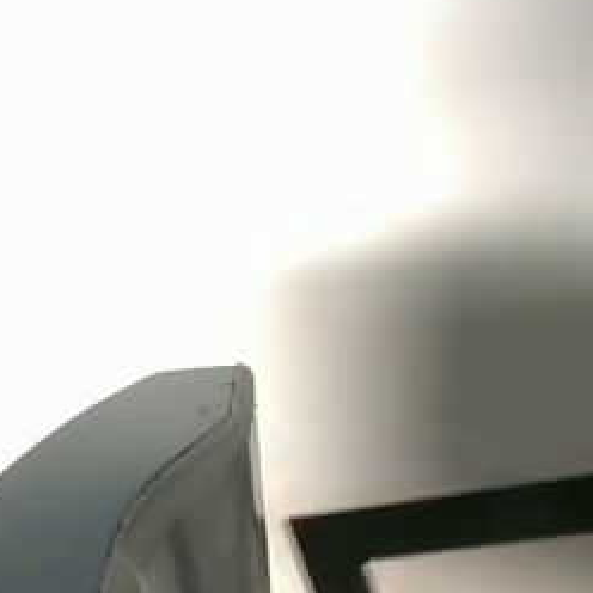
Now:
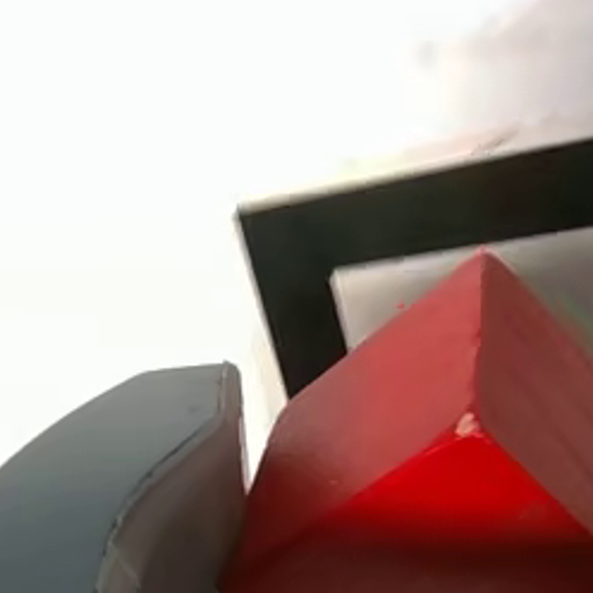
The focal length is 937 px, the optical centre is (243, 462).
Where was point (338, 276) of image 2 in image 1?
[372, 564]
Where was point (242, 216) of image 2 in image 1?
[292, 522]
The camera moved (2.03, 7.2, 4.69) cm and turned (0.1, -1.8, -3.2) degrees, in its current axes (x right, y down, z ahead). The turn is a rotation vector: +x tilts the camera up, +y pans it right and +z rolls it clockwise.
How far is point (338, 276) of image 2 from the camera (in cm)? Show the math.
Same point in image 1: (372, 564)
Lens distortion: small
With the camera's turn undone = (372, 564) rotated by (-0.1, 1.8, 3.2) degrees = (396, 574)
Shift in y = 574 - 276 = 298 px
Pixels from centre = 574 - 462 = 112 px
Depth = (focal length · move down - pixels from centre · move ahead) / shift = (937 · 7.2 - 112 · 4.69) / 298 = (6746.4 - 525.28) / 298 = 6221.12 / 298 = 20.9 cm
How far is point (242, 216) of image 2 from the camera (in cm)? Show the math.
Same point in image 1: (292, 522)
Lens distortion: small
With the camera's turn undone = (292, 522) rotated by (-0.1, 1.8, 3.2) degrees = (318, 527)
Shift in y = 527 - 216 = 311 px
Pixels from centre = 527 - 462 = 65 px
Depth = (focal length · move down - pixels from centre · move ahead) / shift = (937 · 7.2 - 65 · 4.69) / 311 = (6746.4 - 304.85) / 311 = 6441.55 / 311 = 20.7 cm
